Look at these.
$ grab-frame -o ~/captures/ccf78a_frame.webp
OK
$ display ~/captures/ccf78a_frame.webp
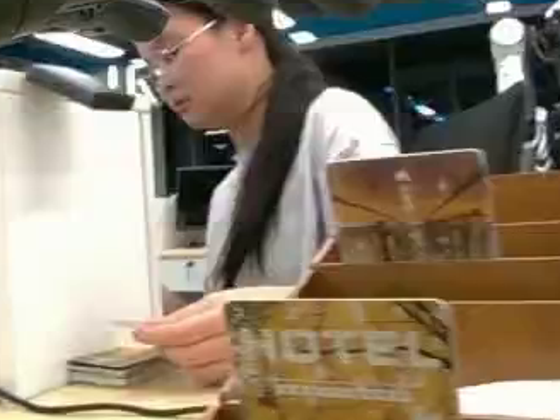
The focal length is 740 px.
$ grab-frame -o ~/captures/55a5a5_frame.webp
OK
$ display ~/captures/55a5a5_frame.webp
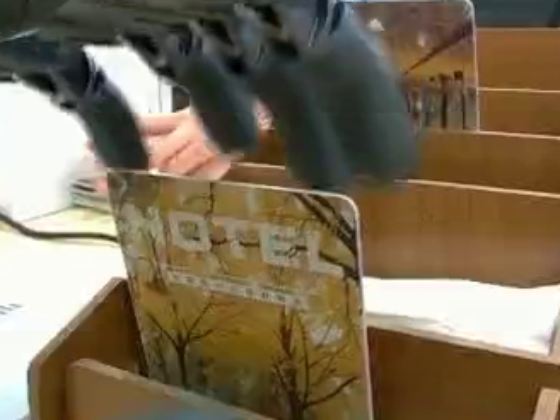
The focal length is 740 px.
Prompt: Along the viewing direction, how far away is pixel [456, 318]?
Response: 151mm.

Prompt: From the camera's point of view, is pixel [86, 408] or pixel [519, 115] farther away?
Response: Pixel [519, 115].

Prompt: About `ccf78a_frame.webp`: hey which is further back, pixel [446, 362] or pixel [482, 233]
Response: Pixel [482, 233].

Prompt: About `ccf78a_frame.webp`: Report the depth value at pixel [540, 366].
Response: 200mm.

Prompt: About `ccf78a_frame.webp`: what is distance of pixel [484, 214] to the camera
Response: 241mm.

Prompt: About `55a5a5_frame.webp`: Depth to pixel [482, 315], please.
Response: 150mm.

